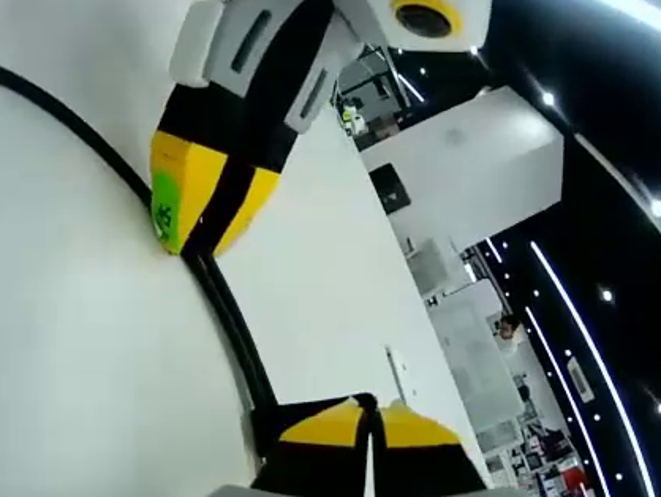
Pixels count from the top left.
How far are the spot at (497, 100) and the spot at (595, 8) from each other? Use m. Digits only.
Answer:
1.613
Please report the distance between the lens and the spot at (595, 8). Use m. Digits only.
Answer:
1.442
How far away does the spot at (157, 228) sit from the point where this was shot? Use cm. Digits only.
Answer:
13.1
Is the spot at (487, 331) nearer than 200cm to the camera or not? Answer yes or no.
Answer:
Yes
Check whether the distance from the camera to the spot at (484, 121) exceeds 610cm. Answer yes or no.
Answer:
No
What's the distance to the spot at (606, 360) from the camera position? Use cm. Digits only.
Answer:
344.5
